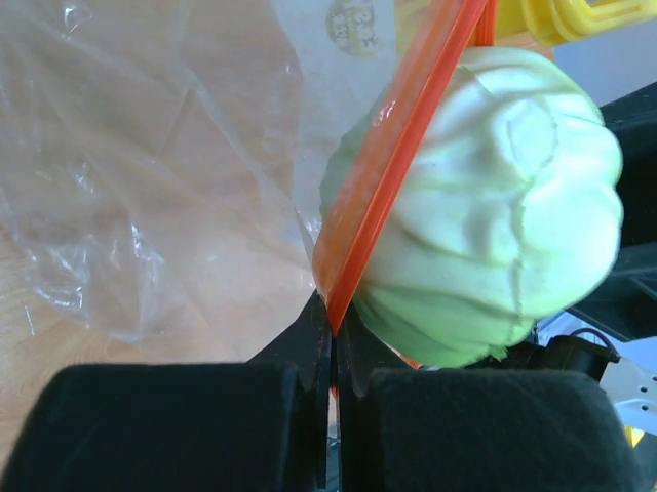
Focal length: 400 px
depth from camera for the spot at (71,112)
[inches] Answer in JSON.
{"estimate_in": 10.8}
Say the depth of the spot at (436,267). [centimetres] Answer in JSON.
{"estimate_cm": 9.3}
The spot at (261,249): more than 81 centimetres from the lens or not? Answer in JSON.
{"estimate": false}
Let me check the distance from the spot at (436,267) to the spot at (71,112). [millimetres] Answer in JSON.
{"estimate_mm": 292}
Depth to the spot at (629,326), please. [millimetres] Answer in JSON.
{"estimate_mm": 152}
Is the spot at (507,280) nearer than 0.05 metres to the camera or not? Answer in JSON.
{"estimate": false}
